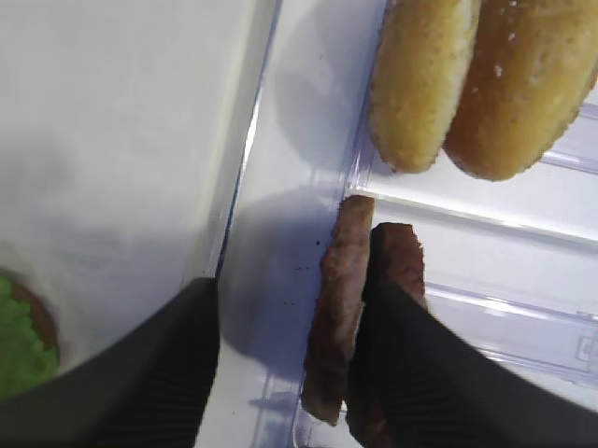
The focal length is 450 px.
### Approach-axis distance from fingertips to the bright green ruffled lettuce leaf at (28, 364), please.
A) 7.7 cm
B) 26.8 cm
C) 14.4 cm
A

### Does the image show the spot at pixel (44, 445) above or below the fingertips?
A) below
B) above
A

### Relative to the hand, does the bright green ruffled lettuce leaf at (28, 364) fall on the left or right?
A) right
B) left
B

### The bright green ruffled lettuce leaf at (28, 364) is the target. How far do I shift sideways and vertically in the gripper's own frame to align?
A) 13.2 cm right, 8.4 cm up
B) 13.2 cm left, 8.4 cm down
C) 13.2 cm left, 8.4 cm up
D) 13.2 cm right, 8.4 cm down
B

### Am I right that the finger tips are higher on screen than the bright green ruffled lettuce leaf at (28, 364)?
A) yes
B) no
A

